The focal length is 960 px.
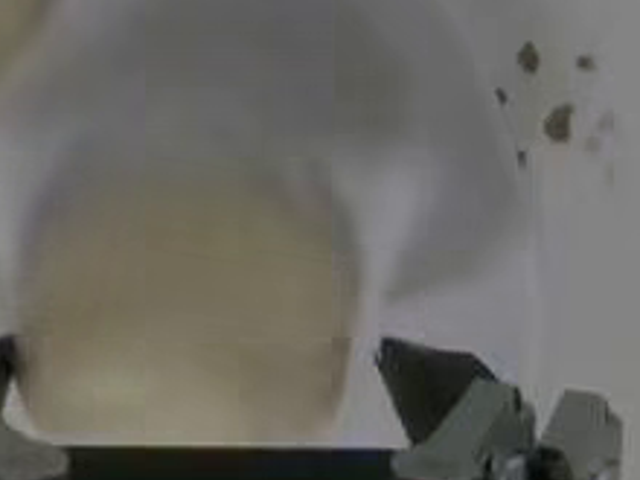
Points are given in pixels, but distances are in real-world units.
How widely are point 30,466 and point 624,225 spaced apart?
0.191 m

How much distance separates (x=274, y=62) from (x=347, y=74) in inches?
0.72

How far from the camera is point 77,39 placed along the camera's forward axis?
0.225m

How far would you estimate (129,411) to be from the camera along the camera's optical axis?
0.758 ft

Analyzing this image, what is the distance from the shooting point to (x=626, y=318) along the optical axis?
28.9cm

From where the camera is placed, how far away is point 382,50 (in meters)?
0.238

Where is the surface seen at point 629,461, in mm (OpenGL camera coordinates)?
(86, -61, -297)

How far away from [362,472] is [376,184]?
3.76 inches

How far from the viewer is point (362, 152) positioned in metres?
0.245

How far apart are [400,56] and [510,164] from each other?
39 millimetres

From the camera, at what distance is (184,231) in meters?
0.235

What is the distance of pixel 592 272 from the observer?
0.284 meters

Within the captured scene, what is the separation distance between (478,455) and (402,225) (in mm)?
89

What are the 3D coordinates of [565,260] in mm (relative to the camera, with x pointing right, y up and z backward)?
(66, -5, -280)

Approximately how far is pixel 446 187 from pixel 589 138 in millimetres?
53

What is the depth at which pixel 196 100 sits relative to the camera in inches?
9.62

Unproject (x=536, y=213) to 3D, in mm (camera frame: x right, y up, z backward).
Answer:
(58, 8, -275)

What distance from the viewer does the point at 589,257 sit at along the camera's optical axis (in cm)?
28.3
